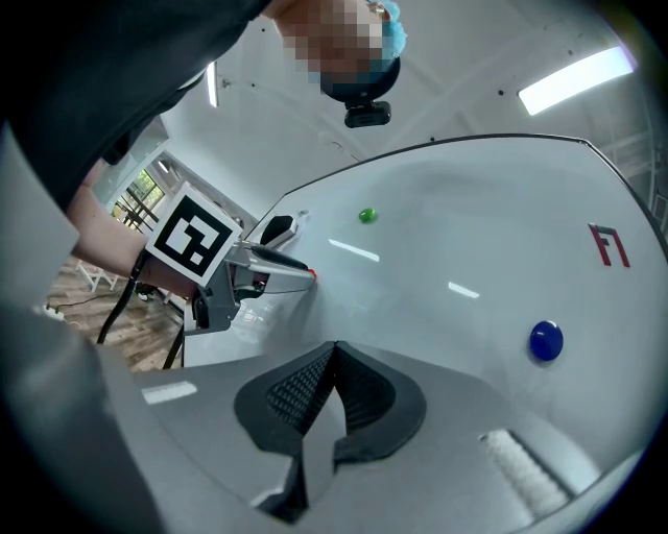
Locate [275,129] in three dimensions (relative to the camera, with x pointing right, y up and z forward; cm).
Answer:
(-119.8, 258.1, 237.9)

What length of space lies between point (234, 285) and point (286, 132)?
3438 millimetres

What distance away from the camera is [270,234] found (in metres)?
0.407

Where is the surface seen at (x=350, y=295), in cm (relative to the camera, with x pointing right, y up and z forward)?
(1.6, -3.9, 18.7)

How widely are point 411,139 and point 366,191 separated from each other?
2.331 meters

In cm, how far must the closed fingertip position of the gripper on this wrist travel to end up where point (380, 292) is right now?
8.5

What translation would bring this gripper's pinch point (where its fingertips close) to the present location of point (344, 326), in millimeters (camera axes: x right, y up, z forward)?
(16, -17, 58)

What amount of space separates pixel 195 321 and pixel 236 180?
13.322 feet

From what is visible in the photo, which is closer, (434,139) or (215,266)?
(215,266)

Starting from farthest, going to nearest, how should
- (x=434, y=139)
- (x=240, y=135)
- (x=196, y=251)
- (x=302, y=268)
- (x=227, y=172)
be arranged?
(x=227, y=172), (x=240, y=135), (x=434, y=139), (x=302, y=268), (x=196, y=251)

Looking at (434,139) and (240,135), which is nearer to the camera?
(434,139)

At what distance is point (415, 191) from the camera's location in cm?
23.7

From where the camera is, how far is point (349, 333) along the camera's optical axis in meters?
0.157

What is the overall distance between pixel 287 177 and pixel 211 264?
12.156 feet

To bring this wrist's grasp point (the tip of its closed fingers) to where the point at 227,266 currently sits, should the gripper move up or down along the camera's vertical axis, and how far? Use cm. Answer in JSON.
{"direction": "up", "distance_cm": 5.0}

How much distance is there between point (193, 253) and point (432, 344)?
0.211 m

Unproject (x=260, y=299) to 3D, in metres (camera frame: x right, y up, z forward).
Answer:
(-0.155, -0.075, 0.296)

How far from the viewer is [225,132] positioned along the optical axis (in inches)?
94.59

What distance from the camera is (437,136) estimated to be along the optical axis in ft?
4.945

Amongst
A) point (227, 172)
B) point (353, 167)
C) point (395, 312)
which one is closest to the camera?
point (395, 312)

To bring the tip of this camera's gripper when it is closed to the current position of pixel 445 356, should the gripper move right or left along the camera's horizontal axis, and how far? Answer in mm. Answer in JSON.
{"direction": "right", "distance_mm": 92}

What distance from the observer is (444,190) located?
203mm

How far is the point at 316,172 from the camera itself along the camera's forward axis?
2.946 m

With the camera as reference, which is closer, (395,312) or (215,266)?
(215,266)

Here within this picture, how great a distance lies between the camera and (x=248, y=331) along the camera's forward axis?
0.842 ft

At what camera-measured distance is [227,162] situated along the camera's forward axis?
2.826 m

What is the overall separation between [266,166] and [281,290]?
3840 mm
